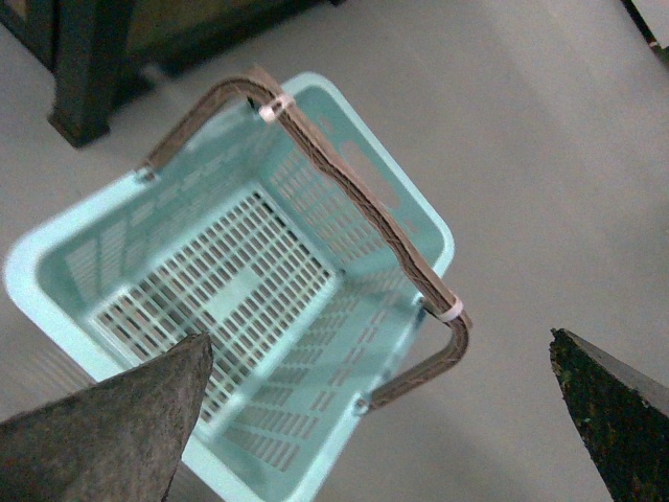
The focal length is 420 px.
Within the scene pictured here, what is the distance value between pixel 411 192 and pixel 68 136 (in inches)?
15.36

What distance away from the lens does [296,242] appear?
2.021ft

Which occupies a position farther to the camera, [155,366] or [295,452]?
[295,452]

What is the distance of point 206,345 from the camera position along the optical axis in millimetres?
99

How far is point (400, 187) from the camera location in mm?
511

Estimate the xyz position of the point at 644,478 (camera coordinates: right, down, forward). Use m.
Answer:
(0.054, 0.039, 0.073)

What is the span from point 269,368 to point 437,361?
0.26 m

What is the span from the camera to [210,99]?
11.46 inches

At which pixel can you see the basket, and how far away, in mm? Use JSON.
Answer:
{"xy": [434, 224], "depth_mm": 514}

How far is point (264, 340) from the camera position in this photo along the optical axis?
21.55 inches

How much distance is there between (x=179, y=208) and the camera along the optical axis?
1.441 feet

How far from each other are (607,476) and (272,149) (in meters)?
0.51

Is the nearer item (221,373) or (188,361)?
(188,361)

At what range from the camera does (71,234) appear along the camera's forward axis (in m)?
0.29

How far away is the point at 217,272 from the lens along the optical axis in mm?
543

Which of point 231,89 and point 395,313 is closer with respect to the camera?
point 231,89

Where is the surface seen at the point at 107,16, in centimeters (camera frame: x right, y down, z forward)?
(-17.9, -18.9, 32.6)
